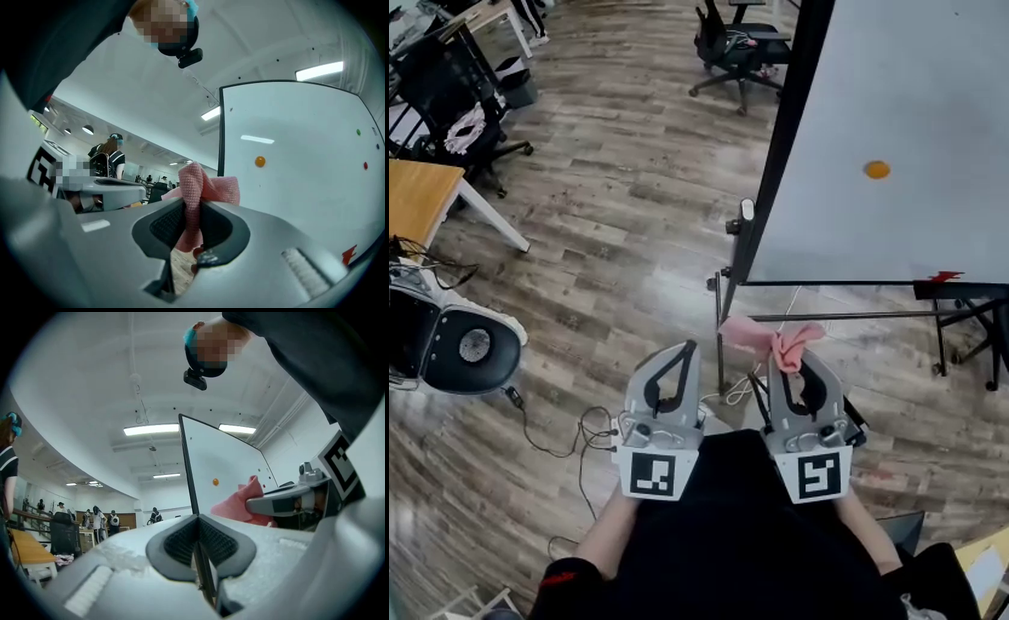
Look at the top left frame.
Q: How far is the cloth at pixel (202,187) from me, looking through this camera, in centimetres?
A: 9.9 centimetres
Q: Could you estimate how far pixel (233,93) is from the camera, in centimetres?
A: 40.0 centimetres
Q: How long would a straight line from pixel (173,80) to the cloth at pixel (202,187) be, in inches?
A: 112.1 inches
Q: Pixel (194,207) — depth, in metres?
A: 0.090 metres
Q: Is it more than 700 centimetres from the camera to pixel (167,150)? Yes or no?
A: no
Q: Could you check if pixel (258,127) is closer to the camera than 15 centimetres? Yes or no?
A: no
